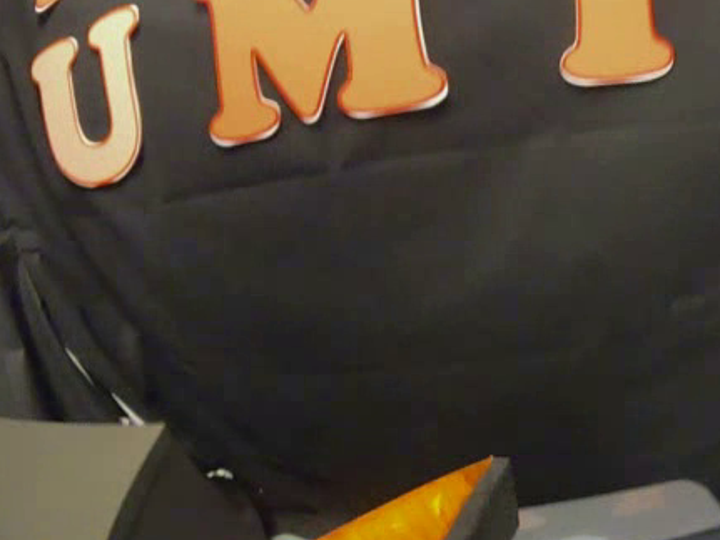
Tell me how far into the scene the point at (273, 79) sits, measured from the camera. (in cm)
78.8 cm
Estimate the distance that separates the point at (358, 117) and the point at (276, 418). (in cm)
72.2 cm
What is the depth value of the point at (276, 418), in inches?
44.5 in
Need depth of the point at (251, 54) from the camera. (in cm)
77.6 cm
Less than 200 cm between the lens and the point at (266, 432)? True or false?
true
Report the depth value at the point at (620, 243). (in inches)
31.3 in
